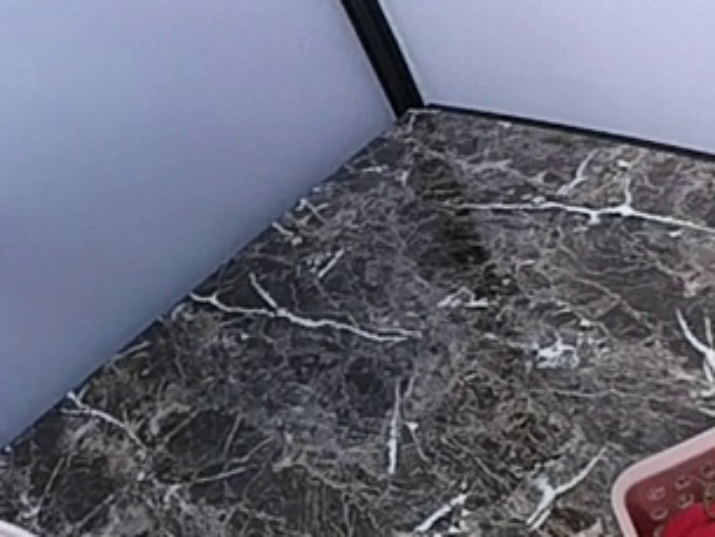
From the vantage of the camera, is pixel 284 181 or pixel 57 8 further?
pixel 284 181

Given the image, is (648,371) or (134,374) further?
(134,374)

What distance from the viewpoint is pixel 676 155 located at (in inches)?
26.46

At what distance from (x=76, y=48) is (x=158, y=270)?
0.828 feet

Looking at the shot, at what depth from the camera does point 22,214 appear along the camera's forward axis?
732mm

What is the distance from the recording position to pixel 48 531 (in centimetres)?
60.5

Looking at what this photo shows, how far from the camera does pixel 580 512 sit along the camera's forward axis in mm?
450

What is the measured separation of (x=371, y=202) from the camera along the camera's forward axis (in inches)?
32.03

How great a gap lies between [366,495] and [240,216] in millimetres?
443

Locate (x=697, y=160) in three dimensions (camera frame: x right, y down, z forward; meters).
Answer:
(0.299, -0.095, 0.660)

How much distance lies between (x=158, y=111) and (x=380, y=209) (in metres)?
0.25

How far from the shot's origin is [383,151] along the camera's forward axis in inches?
35.05

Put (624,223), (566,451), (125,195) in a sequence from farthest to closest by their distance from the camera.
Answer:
1. (125,195)
2. (624,223)
3. (566,451)

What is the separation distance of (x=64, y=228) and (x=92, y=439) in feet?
0.72

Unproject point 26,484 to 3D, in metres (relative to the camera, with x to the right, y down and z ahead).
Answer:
(-0.297, 0.197, 0.668)

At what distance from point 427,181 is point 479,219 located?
100 mm

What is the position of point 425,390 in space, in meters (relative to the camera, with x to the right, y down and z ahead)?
(0.050, 0.087, 0.579)

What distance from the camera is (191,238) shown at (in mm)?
854

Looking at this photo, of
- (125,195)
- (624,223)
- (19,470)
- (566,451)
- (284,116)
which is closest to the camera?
(566,451)

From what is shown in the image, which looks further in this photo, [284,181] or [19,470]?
[284,181]

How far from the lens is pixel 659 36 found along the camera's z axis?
0.65 metres

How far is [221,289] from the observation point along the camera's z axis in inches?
31.44

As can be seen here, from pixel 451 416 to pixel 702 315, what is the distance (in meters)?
0.19
